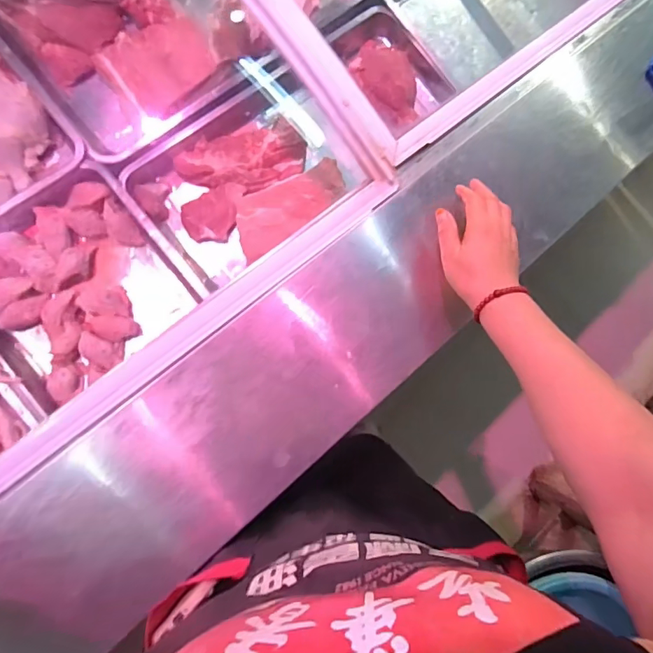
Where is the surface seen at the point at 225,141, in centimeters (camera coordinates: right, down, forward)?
(-16.9, -31.9, 79.5)

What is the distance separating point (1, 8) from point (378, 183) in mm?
675

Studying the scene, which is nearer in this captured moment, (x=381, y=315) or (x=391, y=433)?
(x=381, y=315)

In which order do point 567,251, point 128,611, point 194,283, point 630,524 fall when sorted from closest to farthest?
1. point 630,524
2. point 128,611
3. point 194,283
4. point 567,251

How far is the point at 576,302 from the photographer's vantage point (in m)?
1.331

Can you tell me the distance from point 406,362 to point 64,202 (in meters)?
0.597

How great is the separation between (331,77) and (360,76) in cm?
27.5

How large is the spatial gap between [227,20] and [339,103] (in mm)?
377

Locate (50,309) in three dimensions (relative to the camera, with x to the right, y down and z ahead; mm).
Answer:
(-415, -33, 764)

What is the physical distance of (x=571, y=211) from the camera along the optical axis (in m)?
0.601

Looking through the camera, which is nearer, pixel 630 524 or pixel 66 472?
pixel 630 524

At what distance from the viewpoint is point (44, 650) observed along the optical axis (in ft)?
1.649

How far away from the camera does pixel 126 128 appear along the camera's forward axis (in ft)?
2.677

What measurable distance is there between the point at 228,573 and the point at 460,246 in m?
0.382

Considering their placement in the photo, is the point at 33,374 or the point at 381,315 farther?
the point at 33,374

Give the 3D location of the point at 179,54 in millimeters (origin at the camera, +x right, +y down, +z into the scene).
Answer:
(-234, -443, 744)

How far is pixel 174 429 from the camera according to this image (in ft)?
1.753

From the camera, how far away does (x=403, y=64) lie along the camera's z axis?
0.800 metres

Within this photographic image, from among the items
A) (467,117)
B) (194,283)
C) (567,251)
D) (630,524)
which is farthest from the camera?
(567,251)

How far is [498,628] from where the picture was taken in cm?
21.7

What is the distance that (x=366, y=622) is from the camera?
0.237 meters

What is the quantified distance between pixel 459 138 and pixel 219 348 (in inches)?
15.81

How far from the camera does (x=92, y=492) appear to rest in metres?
0.531
